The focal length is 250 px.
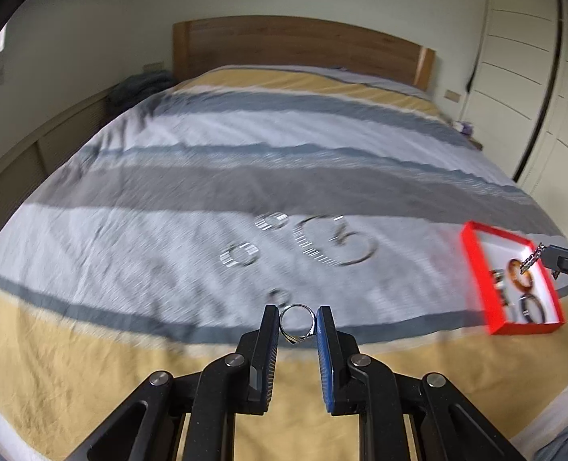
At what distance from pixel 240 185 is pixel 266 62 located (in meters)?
1.430

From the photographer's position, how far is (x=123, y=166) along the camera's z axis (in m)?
0.460

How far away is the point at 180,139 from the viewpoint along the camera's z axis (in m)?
0.581

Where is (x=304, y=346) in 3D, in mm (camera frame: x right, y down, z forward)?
(19, 113, 222)

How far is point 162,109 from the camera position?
85.1 centimetres

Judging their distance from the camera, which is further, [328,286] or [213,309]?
[328,286]

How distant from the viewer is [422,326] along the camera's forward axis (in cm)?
23.5

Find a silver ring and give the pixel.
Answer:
(299, 326)

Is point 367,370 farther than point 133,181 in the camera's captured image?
No

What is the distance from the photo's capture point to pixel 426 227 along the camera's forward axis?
36.8cm

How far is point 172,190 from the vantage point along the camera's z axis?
1.315 feet

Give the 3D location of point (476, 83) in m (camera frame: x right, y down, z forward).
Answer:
(1.588, -1.307, 1.331)

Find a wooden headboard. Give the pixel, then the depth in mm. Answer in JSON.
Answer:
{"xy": [300, 45], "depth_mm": 1309}

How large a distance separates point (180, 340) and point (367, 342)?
188 mm

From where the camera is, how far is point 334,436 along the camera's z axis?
0.501 feet

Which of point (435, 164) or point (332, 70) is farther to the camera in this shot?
point (332, 70)

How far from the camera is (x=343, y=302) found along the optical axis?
0.852ft

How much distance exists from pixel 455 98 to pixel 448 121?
0.812 ft

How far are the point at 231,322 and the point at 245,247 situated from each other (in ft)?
0.350
